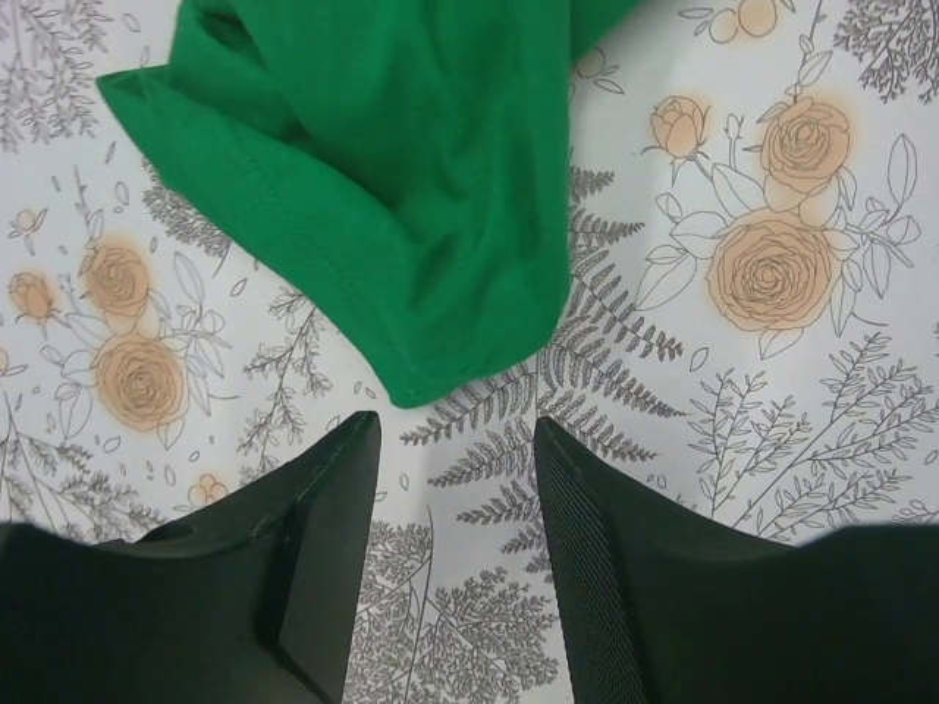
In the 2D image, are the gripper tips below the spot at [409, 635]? No
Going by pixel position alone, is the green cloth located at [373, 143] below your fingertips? No
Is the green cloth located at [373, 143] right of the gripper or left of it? Left
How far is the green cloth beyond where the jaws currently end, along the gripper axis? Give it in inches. ~3.3 inches
